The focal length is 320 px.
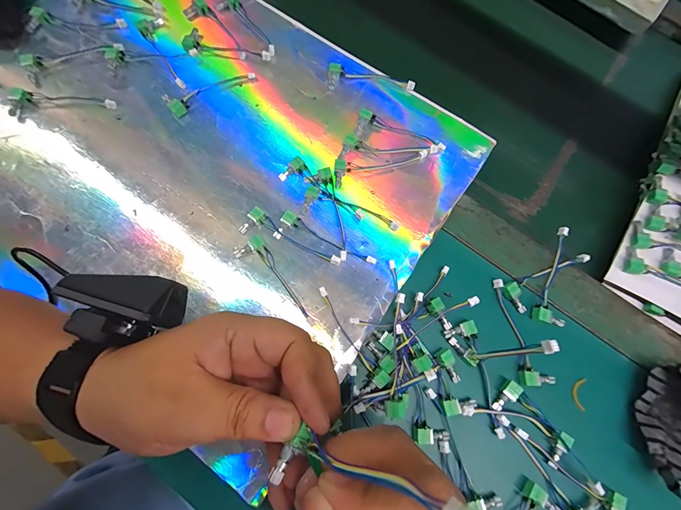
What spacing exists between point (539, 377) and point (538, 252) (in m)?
0.12

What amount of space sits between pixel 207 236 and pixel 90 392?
0.502 ft

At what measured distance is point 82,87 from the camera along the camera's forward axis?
31.9 cm

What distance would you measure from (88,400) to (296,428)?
0.11 m

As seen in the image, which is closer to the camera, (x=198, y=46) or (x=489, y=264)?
(x=489, y=264)

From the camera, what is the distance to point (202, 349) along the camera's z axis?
0.15 m

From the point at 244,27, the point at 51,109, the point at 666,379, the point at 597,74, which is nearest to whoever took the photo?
the point at 666,379

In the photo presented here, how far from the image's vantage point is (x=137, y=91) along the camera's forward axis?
324 mm

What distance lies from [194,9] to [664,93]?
579 millimetres

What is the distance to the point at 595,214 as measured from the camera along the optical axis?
340 mm

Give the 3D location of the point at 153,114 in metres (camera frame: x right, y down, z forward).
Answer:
(-0.188, -0.142, 0.317)

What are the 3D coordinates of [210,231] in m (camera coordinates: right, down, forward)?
(-0.118, -0.022, 0.286)

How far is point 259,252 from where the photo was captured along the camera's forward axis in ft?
0.91

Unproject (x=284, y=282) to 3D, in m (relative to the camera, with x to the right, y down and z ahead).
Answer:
(-0.049, 0.024, 0.274)

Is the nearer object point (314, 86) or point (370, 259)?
point (370, 259)

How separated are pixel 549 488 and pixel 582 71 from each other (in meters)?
0.49

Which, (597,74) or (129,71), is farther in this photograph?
(597,74)

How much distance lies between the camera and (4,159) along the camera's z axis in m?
0.29

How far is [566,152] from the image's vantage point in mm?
358

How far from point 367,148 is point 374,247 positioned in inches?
4.08

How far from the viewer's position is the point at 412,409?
0.26 meters

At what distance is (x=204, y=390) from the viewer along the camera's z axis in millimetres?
140

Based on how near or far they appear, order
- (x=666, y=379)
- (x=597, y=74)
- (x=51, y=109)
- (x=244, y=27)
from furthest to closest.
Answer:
(x=597, y=74), (x=244, y=27), (x=51, y=109), (x=666, y=379)
